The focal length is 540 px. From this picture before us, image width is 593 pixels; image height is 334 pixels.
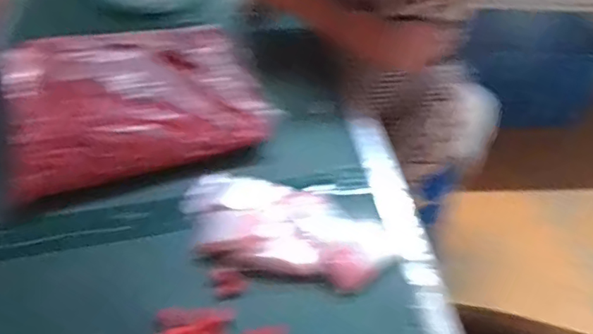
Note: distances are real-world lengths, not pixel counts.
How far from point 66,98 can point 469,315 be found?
3.387 feet

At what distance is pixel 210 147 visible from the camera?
2.446 ft

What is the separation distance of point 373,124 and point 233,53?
0.899ft

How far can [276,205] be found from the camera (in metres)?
0.68

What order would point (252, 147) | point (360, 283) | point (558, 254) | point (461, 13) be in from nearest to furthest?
point (360, 283)
point (252, 147)
point (461, 13)
point (558, 254)

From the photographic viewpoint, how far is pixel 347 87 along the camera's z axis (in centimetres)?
89.5

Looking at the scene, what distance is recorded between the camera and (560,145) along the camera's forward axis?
2.14 m

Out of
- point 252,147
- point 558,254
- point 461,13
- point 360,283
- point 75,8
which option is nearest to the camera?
point 360,283

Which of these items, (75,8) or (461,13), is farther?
(75,8)

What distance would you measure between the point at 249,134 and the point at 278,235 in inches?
7.42

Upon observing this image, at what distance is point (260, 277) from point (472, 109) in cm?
74.6

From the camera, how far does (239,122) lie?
774 millimetres

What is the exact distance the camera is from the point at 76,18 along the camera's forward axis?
3.830ft

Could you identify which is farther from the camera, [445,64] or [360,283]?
[445,64]

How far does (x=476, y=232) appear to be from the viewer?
187.2cm

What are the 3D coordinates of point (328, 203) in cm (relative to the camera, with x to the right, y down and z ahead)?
(4.2, 4.8, 71.1)

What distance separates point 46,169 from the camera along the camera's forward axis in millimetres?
686

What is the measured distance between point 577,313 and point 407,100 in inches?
50.00

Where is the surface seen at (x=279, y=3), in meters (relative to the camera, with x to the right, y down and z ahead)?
(-0.030, -0.302, 1.019)

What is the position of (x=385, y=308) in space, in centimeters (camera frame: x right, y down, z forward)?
(10.0, 15.8, 59.9)

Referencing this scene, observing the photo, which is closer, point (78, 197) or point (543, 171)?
point (78, 197)

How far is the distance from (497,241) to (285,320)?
4.843 feet

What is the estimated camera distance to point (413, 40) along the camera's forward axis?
0.94 metres
